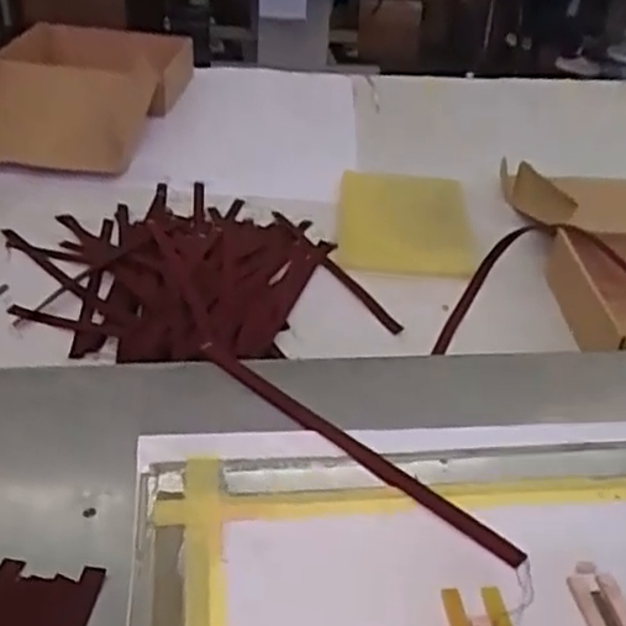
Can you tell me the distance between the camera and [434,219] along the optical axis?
1.275m

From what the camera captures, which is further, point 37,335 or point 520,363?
point 37,335

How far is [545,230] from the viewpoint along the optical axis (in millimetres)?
1131

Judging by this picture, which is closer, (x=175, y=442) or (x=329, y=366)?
(x=175, y=442)

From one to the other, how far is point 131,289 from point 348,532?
529 millimetres

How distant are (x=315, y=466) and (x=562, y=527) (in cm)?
19.3

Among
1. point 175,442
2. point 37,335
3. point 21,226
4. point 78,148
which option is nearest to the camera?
point 175,442

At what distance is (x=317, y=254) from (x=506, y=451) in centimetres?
54.3

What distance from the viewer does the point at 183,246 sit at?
108.7cm

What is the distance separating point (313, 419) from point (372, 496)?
3.76 inches

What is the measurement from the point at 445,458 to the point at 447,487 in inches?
1.09

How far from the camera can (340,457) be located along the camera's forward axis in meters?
0.630

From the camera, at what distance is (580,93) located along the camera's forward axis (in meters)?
2.018

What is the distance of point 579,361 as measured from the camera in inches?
30.58

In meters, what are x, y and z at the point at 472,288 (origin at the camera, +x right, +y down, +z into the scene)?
(0.212, -0.032, 1.091)

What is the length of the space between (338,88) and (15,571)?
1.452 m

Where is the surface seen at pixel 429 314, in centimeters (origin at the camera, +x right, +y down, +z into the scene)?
(15.0, 0.2, 105.9)

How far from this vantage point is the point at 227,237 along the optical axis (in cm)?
115.4

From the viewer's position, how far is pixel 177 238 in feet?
3.628

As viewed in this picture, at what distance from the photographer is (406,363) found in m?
0.751

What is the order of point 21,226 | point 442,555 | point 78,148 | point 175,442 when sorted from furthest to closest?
1. point 78,148
2. point 21,226
3. point 175,442
4. point 442,555

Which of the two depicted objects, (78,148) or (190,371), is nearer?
(190,371)

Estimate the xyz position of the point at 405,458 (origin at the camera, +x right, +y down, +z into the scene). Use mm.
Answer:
(73, 115, 636)
